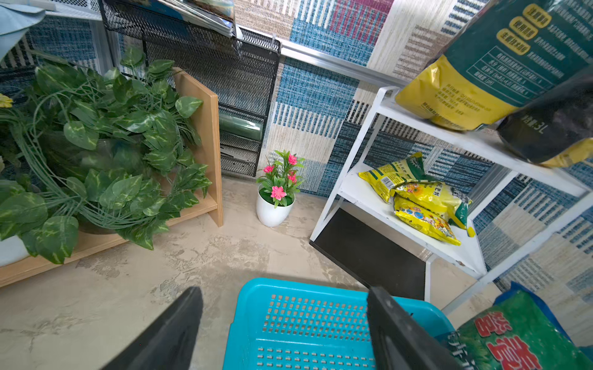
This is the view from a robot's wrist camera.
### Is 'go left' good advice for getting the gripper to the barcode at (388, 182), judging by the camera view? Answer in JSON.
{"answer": "no"}

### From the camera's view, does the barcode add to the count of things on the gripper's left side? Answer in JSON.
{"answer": "no"}

